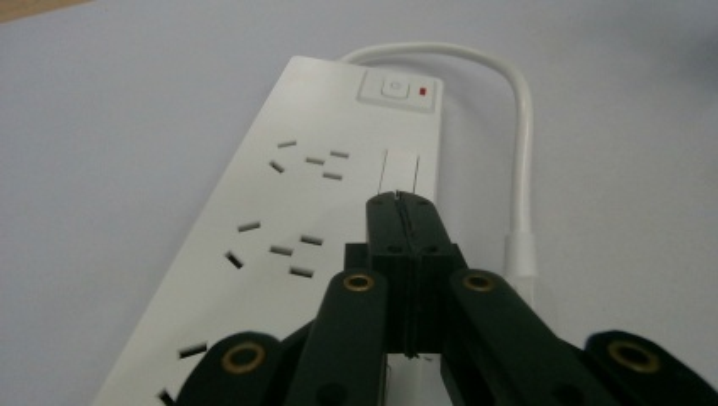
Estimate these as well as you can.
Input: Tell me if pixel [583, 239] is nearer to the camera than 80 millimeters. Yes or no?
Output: no
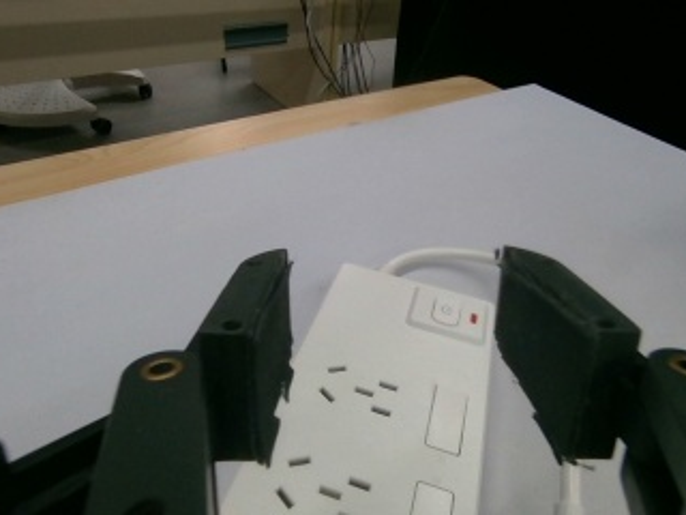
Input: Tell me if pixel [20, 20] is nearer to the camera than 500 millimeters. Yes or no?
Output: no
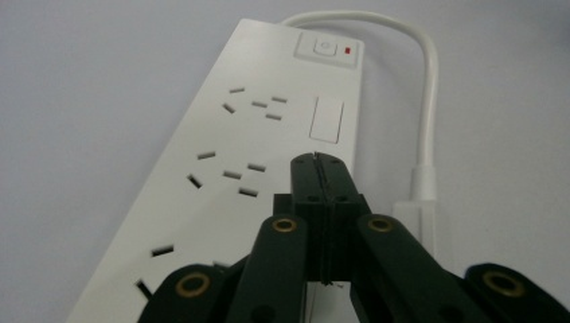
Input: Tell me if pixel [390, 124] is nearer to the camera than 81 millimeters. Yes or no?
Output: no
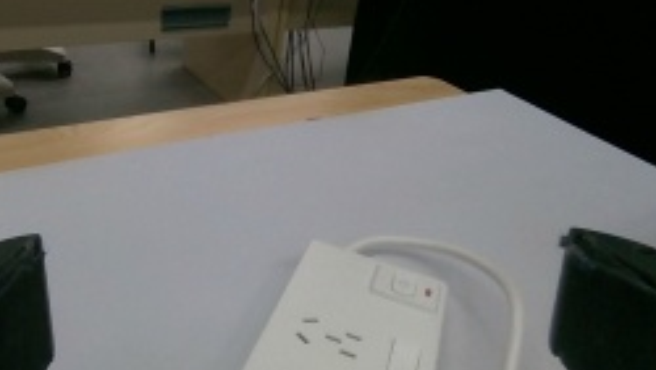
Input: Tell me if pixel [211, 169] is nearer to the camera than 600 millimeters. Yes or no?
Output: yes
